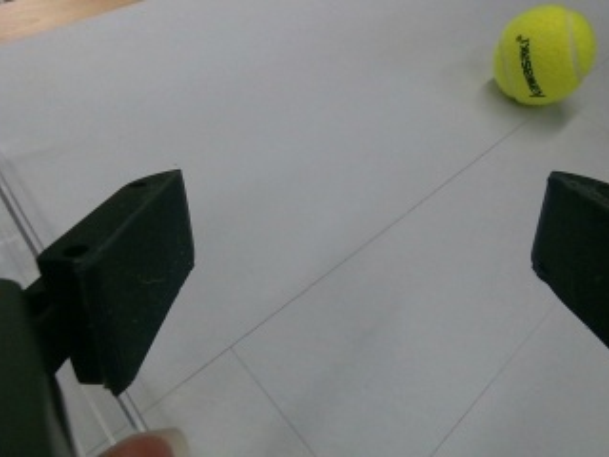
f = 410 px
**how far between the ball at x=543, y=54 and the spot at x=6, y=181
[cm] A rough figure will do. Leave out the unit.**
34

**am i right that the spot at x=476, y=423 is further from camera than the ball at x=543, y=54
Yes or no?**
No.

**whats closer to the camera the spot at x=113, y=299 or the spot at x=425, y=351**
spot at x=113, y=299

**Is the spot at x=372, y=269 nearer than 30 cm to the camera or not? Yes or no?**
Yes.

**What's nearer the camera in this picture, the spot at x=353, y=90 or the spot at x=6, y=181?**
spot at x=6, y=181

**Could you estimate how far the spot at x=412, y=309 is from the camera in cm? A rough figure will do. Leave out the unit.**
20

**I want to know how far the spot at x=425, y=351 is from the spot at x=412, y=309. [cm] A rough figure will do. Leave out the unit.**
2

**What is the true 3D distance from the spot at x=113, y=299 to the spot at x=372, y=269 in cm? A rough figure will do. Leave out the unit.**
16

